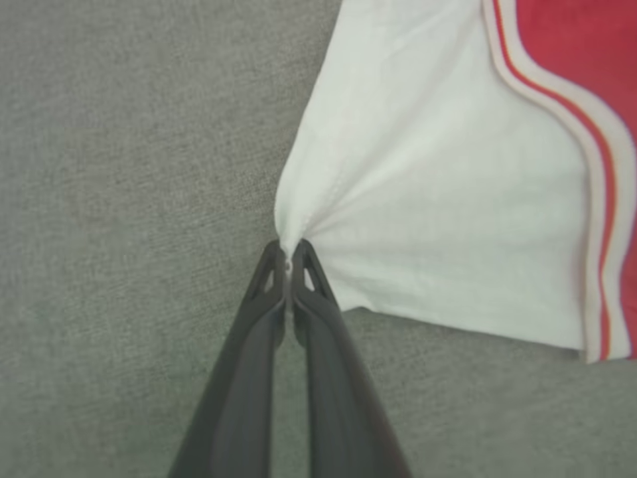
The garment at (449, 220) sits 12.4 centimeters from the camera.
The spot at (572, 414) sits 12.6 centimeters from the camera.
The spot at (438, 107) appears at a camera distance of 12.9 centimeters.
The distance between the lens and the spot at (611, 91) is 13.2 centimeters.
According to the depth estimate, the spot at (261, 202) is 12.2 centimeters from the camera.
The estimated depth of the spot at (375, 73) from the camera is 12.8 centimeters.
